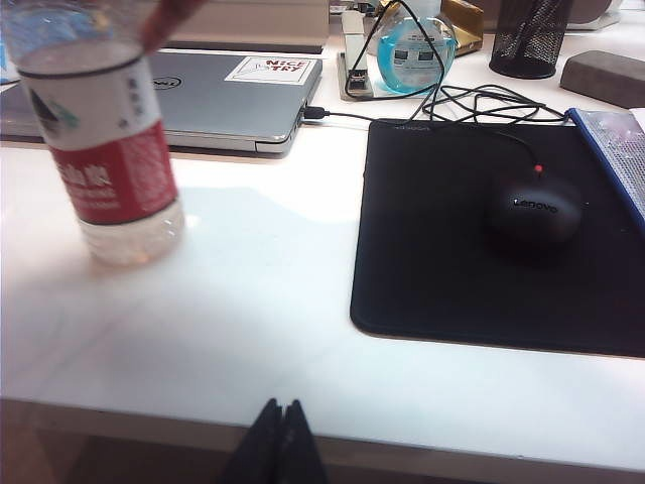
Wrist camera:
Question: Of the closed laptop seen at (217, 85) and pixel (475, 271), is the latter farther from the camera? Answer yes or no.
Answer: No

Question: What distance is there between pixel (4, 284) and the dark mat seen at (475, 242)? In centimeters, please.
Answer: 30.6 cm

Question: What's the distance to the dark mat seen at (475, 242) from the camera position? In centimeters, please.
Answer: 31.3 cm

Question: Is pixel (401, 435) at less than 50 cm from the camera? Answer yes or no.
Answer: Yes

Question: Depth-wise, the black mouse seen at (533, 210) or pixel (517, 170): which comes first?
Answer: The black mouse seen at (533, 210)

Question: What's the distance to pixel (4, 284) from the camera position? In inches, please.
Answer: 11.4 in

